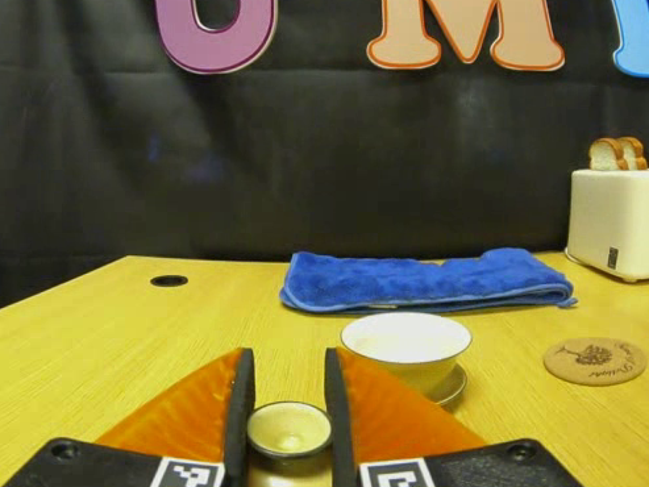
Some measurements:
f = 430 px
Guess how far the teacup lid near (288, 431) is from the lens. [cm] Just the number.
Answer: 10
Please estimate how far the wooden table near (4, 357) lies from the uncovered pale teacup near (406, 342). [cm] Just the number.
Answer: 32
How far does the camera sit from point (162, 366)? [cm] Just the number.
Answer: 32
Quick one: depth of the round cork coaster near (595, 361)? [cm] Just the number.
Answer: 29
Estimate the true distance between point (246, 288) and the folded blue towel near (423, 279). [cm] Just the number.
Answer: 24
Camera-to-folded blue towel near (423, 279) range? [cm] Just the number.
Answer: 46
